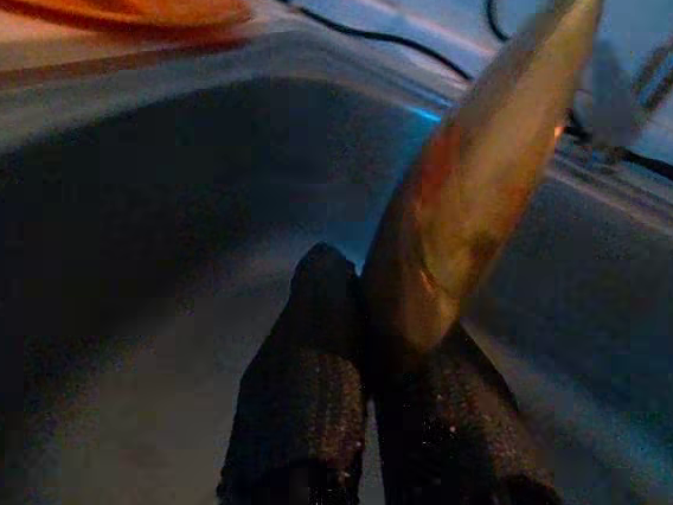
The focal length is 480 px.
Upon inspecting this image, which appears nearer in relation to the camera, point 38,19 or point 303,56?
point 38,19

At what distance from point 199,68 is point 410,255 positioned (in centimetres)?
24.2

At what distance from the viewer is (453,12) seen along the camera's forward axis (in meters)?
0.389

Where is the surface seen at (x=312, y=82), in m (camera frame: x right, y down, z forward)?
(-0.017, -0.118, 0.325)

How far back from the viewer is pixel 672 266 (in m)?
0.320

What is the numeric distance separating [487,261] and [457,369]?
0.047 feet

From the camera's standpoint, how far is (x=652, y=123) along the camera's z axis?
373mm

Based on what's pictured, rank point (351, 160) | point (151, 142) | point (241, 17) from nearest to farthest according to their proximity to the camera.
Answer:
point (151, 142)
point (241, 17)
point (351, 160)

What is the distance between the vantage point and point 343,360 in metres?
0.064

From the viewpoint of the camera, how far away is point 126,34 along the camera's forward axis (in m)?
0.257

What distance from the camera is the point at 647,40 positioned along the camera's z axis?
34.4 cm

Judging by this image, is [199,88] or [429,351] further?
[199,88]

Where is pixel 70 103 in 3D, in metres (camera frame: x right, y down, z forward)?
(-0.108, -0.060, 0.187)

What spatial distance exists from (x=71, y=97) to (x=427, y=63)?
30.0 centimetres

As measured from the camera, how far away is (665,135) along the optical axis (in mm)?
373

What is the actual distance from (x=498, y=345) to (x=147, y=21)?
0.336 meters

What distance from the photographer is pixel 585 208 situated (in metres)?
0.329

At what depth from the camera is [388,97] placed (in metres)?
0.344

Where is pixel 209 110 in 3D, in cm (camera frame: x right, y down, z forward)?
(-7.2, -8.0, 26.3)

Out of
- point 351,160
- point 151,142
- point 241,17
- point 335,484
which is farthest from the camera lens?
point 351,160

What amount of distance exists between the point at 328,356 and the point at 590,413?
382 mm

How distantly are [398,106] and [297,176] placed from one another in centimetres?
9.0

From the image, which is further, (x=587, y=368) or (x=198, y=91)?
(x=587, y=368)
